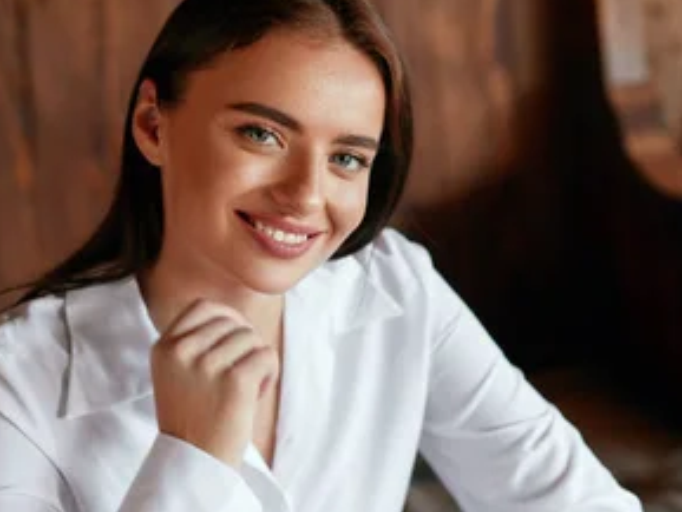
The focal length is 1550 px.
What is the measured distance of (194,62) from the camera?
4.74 feet

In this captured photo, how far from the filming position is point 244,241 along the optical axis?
1407 mm

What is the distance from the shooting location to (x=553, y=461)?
154 centimetres

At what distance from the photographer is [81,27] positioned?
233 centimetres

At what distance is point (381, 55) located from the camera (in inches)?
57.2

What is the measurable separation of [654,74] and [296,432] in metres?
1.45

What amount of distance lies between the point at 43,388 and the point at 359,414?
35 cm

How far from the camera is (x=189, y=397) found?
1.28m

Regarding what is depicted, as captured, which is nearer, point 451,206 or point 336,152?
point 336,152

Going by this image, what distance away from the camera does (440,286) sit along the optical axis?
5.43ft

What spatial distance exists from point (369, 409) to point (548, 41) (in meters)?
1.13

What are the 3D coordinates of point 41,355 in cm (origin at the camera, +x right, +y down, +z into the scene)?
(-28, 9, 144)

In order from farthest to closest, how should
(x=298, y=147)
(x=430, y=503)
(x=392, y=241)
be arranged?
1. (x=430, y=503)
2. (x=392, y=241)
3. (x=298, y=147)

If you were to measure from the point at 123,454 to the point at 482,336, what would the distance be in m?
0.42

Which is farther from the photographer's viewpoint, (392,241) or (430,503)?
(430,503)

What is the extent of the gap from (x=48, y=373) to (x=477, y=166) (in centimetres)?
126

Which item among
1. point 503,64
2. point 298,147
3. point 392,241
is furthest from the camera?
point 503,64

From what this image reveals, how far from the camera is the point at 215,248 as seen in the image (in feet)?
4.69

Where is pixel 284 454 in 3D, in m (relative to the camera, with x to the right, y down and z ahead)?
(-0.06, 0.19, 1.52)

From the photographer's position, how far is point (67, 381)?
1422mm

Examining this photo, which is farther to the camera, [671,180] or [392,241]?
[671,180]

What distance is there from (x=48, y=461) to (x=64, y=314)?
17cm

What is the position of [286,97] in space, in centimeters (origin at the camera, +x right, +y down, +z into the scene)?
(-5, -14, 139)
